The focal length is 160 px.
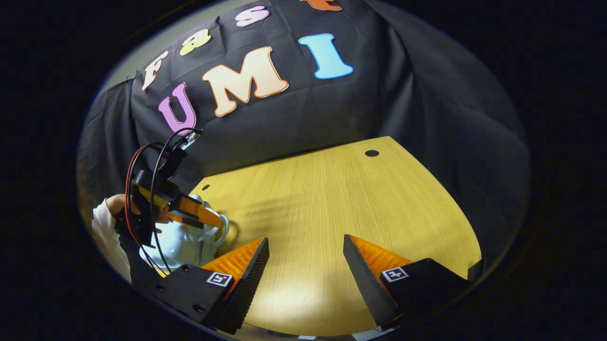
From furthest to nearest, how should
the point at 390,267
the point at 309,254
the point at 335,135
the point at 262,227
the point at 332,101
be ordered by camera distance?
the point at 335,135
the point at 332,101
the point at 262,227
the point at 309,254
the point at 390,267

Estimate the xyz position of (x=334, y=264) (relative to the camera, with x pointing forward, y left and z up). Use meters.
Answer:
(0.247, -0.060, -0.198)

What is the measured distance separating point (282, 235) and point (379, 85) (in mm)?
774

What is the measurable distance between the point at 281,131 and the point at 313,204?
0.42m

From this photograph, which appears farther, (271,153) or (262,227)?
(271,153)

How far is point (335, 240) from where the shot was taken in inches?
11.72

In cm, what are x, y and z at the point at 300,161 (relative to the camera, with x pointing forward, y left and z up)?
(65.7, 1.1, 7.0)

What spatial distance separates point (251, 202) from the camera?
50.2 cm

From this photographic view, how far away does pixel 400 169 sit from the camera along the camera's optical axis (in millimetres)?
416

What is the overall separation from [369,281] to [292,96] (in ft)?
2.25

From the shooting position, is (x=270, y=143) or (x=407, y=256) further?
(x=270, y=143)

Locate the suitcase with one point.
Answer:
[182, 243]

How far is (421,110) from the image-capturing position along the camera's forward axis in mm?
556

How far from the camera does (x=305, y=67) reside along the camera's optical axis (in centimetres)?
49.9

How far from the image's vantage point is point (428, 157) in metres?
0.64

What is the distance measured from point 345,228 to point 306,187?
213mm

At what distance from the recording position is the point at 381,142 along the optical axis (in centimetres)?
60.3

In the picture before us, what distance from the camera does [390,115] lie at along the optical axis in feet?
1.98
